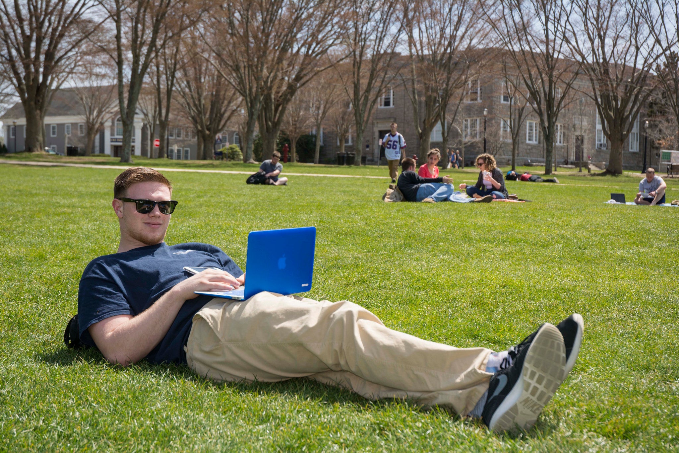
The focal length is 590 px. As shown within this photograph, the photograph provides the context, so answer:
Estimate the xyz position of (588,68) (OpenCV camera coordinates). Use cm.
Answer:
(1140, -723, 2697)

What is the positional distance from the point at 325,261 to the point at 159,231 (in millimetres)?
2800

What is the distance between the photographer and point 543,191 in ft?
54.2

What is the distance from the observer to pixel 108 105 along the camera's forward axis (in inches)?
2213

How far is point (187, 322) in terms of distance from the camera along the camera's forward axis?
2980 mm

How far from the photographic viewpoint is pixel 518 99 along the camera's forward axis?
43.5 m

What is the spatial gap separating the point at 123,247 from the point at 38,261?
2960 millimetres

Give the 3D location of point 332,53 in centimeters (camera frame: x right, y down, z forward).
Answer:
(-43, -994, 3394)

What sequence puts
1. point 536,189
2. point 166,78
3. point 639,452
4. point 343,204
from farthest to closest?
point 166,78, point 536,189, point 343,204, point 639,452

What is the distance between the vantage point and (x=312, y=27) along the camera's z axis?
28375 mm

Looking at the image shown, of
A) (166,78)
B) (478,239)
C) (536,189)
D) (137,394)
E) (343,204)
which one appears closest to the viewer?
(137,394)

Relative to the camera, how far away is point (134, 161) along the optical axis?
30.0m

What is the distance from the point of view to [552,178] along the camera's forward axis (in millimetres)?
23281

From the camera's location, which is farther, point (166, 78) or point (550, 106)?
point (166, 78)

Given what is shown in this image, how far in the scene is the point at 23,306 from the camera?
4.27m

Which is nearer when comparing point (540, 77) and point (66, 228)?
point (66, 228)

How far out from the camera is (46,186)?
45.5ft

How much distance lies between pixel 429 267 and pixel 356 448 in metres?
3.67

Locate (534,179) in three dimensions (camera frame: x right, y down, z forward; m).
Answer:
(7.69, -1.85, 23.19)

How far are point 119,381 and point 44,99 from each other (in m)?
36.7

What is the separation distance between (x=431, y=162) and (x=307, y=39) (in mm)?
17533

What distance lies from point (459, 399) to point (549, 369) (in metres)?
0.41
